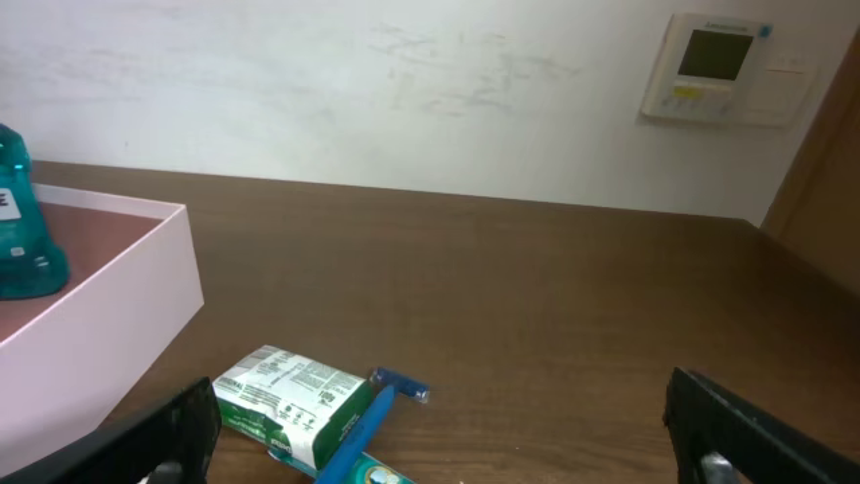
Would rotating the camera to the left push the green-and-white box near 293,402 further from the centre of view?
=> no
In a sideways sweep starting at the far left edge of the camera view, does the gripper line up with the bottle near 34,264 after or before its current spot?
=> before
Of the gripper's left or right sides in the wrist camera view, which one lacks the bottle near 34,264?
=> right
